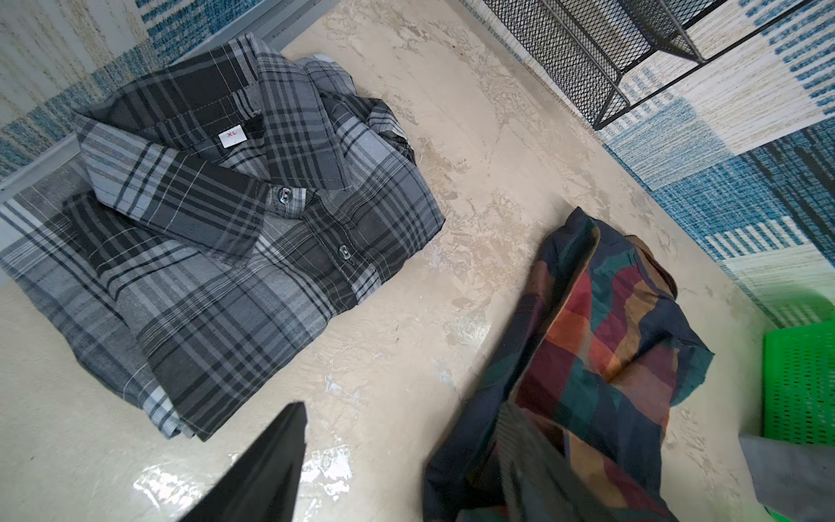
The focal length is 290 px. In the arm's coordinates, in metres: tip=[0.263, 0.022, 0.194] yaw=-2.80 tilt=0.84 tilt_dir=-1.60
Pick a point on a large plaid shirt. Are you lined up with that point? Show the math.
Large plaid shirt: pixel (189, 269)
Where the gripper would land, going straight down: (319, 375)
Offset right in the picture ≈ -0.099 m
Offset up in the picture ≈ 0.072 m
Picture right, in the arm's axes = (cos(yaw), sin(yaw)) = (cos(-2.80), sin(-2.80)) = (-0.942, -0.335)
Picture up, in the arm's axes = (-sin(yaw), cos(yaw)) = (0.335, -0.942)
Move = offset right × picture right + offset up × picture up = -0.099 × (-0.942, -0.335) + 0.072 × (0.335, -0.942) = (0.117, -0.035) m
Target = tip + move = (0.263, 0.022) + (0.117, -0.035) = (0.380, -0.013) m
Distance to move = √(0.117² + (-0.035)²) = 0.122 m
Lined up (within 0.02 m)? 0.122 ≥ 0.02, so no
